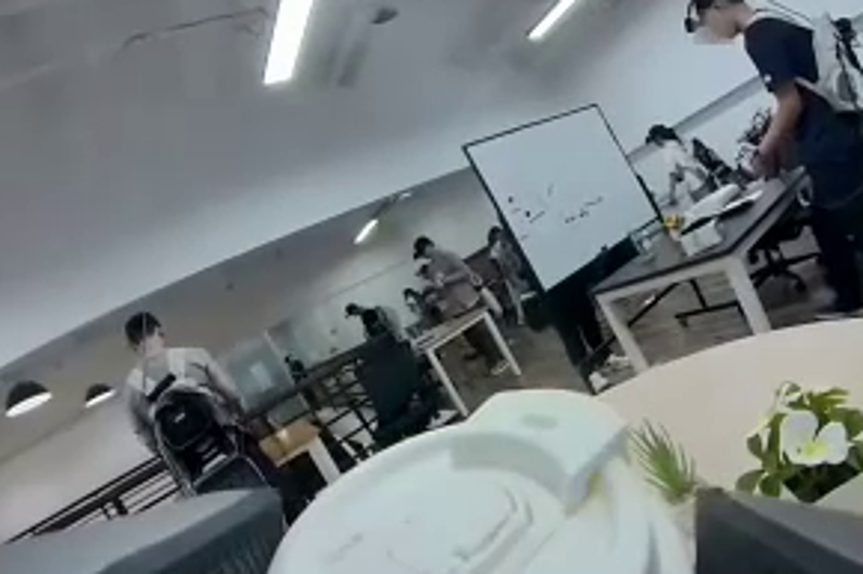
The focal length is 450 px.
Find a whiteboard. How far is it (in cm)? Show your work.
Pixel: (560, 179)
Edges: (529, 126), (600, 250)
Size in pixels = sqrt((600 - 529)^2 + (250 - 126)^2) = 143 px
Real size: about 80.8 cm
Distance = focal length * real size / size in pixels = 450 * 80.8 / 143 = 254.3 cm
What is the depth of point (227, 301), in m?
3.682
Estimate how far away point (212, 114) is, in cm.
318.6
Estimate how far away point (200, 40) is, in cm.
274.1
